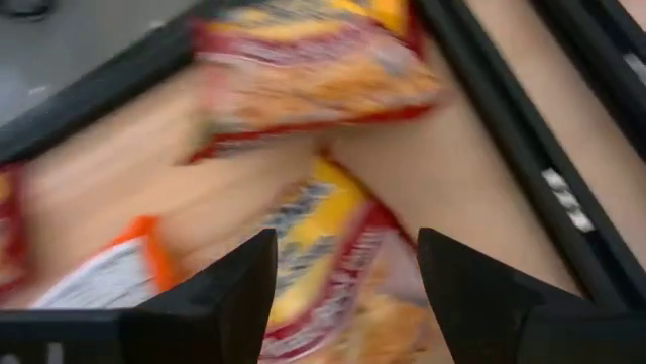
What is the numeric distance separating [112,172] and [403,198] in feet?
0.748

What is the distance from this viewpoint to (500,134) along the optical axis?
0.534 feet

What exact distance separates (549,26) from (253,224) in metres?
0.201

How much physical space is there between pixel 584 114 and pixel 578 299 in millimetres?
134

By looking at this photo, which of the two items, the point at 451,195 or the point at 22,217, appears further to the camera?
the point at 22,217

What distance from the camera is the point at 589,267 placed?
0.141 m

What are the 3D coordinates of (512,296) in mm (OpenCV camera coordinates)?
(37, 22, 63)

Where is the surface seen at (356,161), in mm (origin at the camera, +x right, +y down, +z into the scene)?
(22, -14, 200)

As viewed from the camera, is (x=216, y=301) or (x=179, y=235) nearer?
(x=216, y=301)

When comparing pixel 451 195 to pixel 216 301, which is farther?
pixel 451 195

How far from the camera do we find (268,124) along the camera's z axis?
0.151 meters

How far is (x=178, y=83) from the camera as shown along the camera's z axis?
25.8 centimetres

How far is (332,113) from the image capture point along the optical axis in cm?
14.6

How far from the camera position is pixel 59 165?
0.282 metres

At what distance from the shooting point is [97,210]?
0.258 meters

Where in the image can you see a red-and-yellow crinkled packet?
(313, 253)

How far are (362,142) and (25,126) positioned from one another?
0.290 metres

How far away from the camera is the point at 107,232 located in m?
0.250
